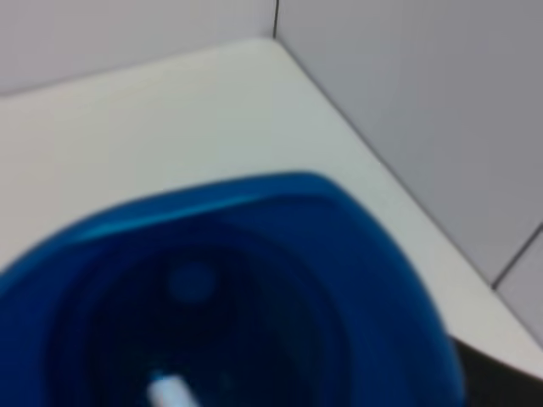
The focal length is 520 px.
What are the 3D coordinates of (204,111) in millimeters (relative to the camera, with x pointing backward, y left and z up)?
(-550, 73, 98)

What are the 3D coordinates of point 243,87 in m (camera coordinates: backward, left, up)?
(-0.584, 0.034, 0.131)

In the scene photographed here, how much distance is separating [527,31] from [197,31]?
352 mm

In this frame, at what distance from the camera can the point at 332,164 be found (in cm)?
53.1

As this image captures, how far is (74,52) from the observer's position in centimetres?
52.2

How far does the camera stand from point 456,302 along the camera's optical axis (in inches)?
17.88

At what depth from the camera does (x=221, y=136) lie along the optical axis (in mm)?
531

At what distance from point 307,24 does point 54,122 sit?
29.9 centimetres

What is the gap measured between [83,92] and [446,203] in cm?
38.0

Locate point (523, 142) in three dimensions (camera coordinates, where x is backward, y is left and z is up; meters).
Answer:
(-0.390, -0.187, 0.046)

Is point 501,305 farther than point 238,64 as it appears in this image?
No

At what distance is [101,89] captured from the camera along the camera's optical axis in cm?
54.6

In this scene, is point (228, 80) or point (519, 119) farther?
point (228, 80)

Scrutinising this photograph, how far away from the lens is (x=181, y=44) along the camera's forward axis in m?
0.585

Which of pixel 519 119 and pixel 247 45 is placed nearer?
pixel 519 119

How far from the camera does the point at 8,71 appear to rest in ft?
1.639

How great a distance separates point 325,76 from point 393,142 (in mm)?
132

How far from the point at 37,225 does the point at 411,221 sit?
1.100 ft

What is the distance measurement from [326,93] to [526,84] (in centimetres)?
26.7

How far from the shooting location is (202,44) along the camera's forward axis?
1.974ft

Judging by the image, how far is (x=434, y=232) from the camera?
0.497m
